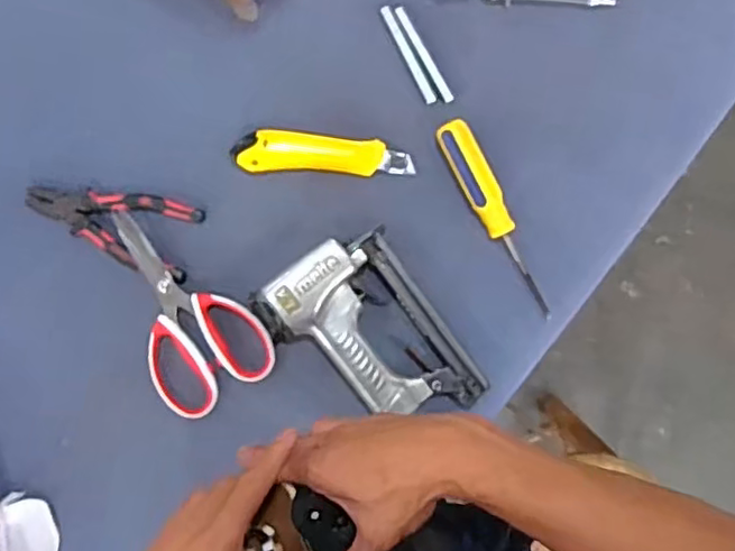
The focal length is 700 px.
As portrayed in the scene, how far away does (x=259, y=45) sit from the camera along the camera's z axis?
0.65 m

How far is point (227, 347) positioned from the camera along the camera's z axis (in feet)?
2.07

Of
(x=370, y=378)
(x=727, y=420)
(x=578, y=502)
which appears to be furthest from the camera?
(x=727, y=420)

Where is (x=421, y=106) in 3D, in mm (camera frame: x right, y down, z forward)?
(51, -160, 663)

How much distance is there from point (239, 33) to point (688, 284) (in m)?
1.12

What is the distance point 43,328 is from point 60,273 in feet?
0.17

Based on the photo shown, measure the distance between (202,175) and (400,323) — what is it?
229 mm

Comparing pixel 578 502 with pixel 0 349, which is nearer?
pixel 578 502

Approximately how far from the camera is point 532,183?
654 millimetres

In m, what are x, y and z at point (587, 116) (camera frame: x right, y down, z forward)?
(0.208, -0.151, 0.661)

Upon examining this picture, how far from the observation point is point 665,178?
66.9cm

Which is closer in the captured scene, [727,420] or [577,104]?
[577,104]

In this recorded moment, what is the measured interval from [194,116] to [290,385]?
0.27m

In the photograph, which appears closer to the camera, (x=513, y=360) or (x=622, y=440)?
(x=513, y=360)

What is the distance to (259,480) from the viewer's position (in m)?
0.43

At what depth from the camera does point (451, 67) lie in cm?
66.5

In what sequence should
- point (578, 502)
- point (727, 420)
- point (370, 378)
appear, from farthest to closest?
1. point (727, 420)
2. point (370, 378)
3. point (578, 502)

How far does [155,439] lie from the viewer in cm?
62.6

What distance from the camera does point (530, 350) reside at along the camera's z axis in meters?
0.65

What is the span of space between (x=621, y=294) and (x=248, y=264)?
103.3 cm

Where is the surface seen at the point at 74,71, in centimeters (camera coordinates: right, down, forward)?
(-28.8, -20.1, 69.0)

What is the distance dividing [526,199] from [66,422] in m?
0.47

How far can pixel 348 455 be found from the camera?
44.5 centimetres
